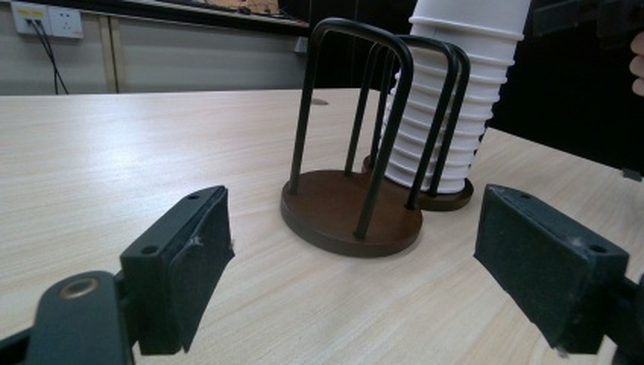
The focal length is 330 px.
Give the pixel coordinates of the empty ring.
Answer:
(350, 218)

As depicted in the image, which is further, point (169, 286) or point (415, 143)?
point (415, 143)

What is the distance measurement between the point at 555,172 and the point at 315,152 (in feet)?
1.036

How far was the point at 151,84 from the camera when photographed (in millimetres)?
1391

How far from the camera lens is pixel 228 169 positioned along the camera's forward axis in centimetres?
29.3

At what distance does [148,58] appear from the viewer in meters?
1.339

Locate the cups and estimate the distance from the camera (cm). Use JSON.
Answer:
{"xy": [480, 99], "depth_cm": 24.7}

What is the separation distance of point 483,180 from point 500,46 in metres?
0.169

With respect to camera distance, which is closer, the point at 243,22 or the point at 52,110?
the point at 52,110

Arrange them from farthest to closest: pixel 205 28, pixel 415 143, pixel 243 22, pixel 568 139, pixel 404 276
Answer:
pixel 205 28
pixel 243 22
pixel 568 139
pixel 415 143
pixel 404 276

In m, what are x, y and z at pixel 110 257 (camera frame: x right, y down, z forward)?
(-0.115, 0.041, 0.177)

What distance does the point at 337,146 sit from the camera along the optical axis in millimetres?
391

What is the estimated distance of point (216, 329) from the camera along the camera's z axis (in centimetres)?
15.0

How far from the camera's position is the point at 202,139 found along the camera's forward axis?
0.346 meters

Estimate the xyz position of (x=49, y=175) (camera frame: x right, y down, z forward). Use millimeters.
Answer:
(-200, -5, 240)

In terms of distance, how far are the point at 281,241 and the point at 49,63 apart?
1374 millimetres

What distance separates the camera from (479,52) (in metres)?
0.234

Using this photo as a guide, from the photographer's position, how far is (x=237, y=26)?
1272 mm

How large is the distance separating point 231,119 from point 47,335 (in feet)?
1.280
